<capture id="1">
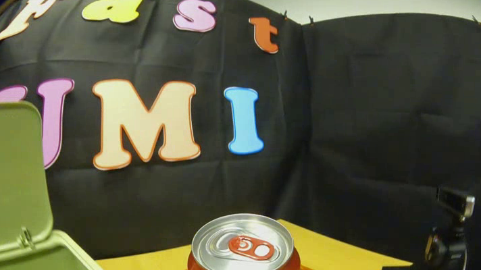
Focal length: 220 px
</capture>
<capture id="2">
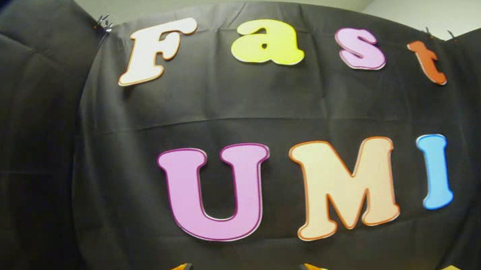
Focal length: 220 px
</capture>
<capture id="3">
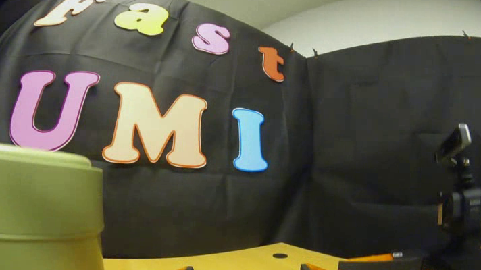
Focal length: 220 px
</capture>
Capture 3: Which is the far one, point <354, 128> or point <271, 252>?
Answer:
point <354, 128>
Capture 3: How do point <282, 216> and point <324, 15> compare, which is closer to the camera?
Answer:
point <282, 216>
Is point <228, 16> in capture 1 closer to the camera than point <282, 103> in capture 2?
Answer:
No
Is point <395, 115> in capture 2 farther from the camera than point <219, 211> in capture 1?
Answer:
No
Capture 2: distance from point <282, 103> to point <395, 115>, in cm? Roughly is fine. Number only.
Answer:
39
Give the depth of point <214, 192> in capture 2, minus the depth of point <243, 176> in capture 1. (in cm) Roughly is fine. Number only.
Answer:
-30
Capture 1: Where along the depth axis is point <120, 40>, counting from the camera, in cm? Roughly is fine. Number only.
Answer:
59
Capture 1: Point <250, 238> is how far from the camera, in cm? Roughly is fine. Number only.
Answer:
10
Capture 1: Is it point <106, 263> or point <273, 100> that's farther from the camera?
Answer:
point <273, 100>
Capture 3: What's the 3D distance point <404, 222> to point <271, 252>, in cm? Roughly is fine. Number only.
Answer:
60
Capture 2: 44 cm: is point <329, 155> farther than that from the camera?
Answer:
Yes
